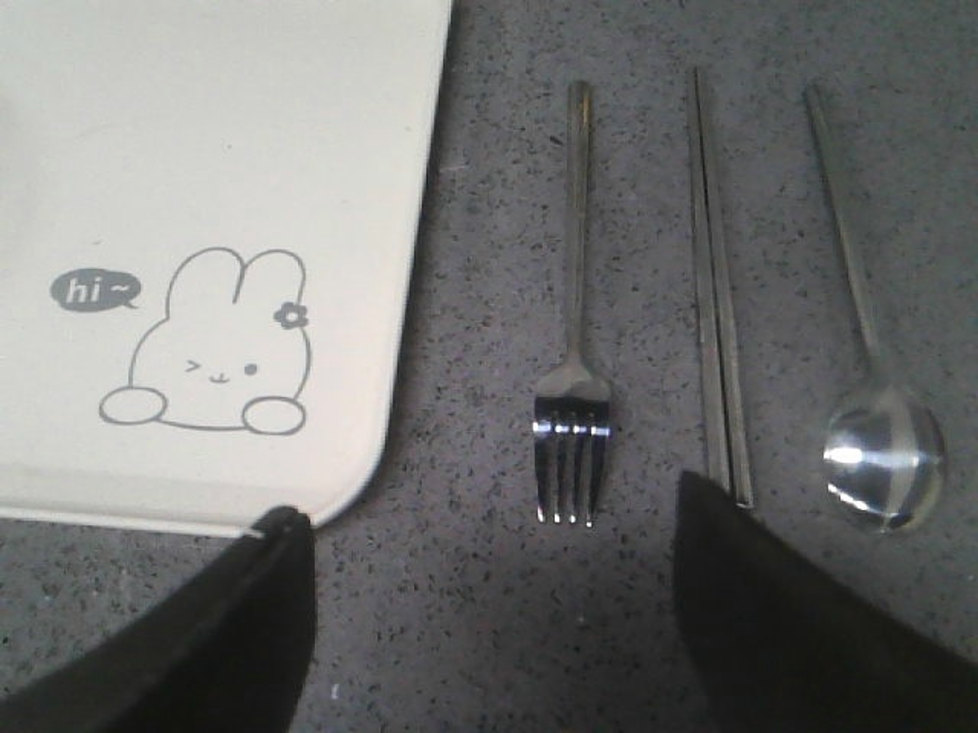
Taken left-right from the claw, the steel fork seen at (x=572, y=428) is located 2.4 centimeters right.
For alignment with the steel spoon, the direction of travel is right.
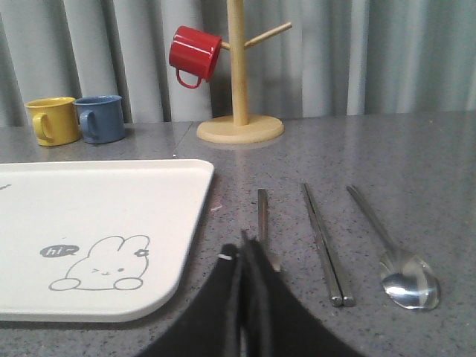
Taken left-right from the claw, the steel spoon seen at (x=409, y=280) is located 11.4 centimeters right.
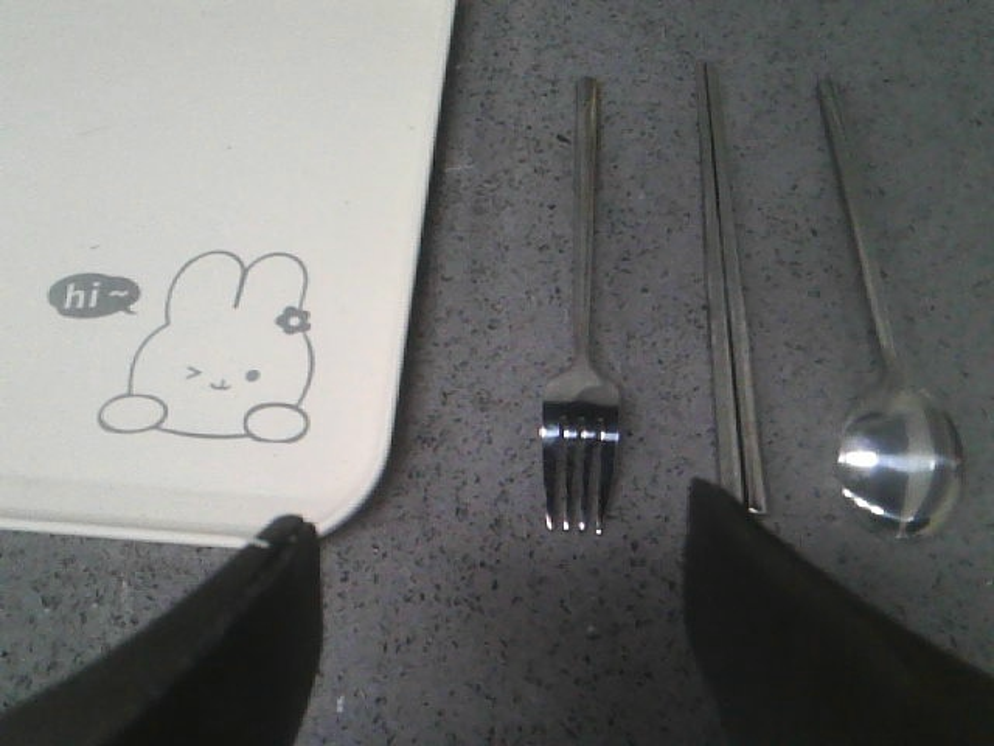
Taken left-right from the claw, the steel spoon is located 12.2 centimeters right.
